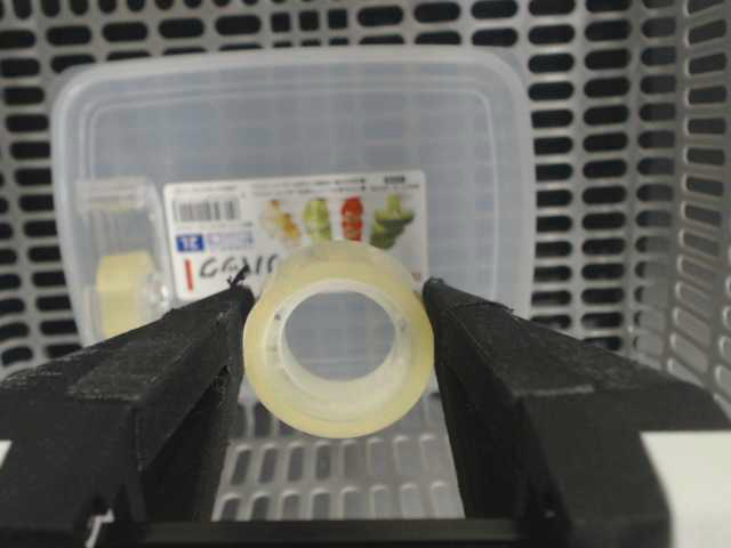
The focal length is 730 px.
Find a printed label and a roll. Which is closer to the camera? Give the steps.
Printed label: pixel (226, 225), depth ≈ 31.9 cm
Roll: pixel (321, 405), depth ≈ 15.2 cm
Compare the depths: 15.2 < 31.9
Closer to the camera: roll
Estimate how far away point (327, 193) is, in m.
0.316
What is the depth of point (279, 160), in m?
0.313
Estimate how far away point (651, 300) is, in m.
0.412
